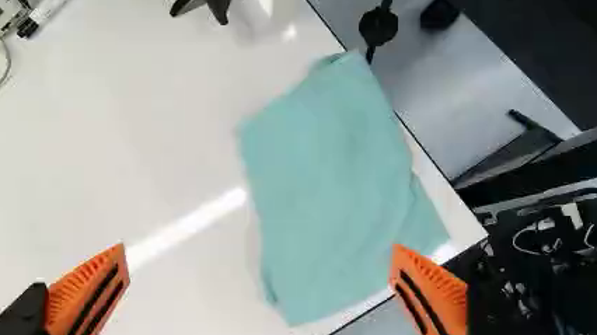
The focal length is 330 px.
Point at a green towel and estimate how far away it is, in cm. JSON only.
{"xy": [339, 196], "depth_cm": 33.0}
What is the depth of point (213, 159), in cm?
38.6
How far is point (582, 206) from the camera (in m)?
0.85
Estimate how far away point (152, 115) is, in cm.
40.6
